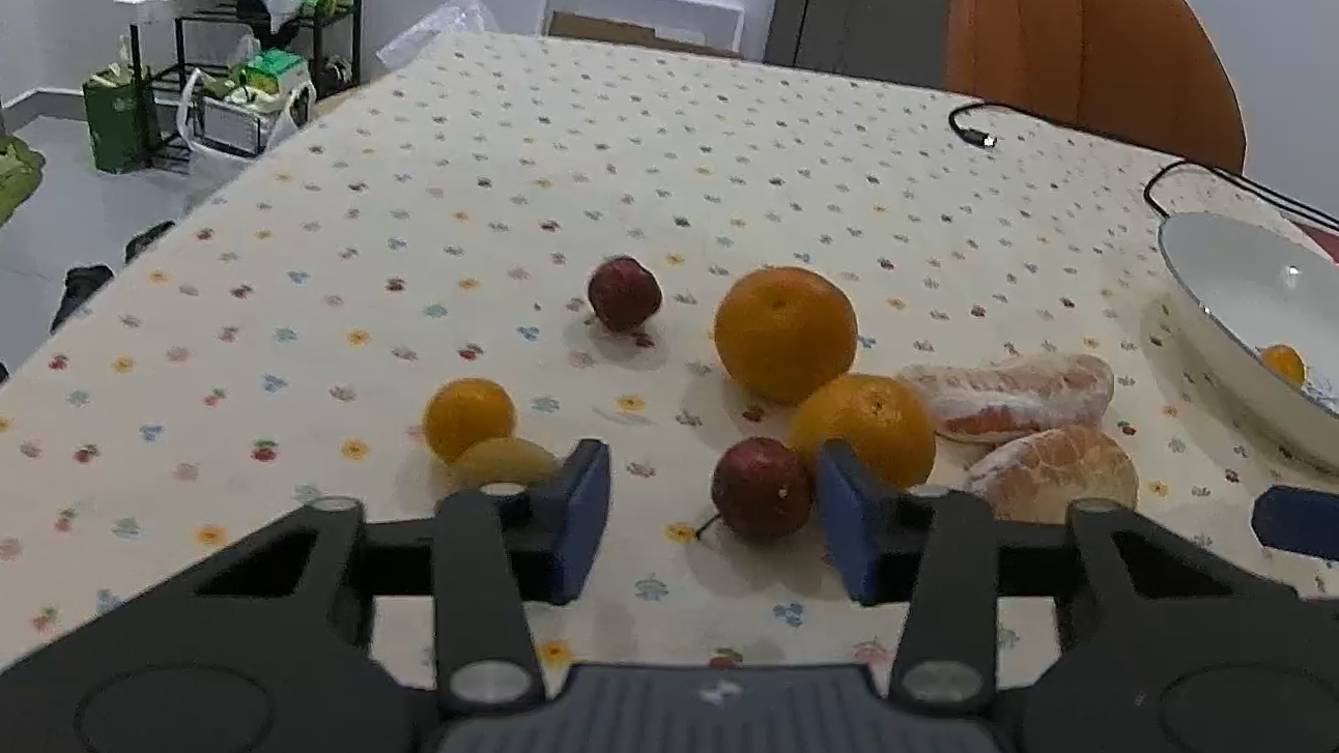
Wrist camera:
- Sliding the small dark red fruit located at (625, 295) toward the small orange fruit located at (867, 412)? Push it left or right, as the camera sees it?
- right
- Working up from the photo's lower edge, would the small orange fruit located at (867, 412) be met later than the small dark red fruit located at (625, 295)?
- no
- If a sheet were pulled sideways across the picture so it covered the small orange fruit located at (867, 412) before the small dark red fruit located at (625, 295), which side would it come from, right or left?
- right
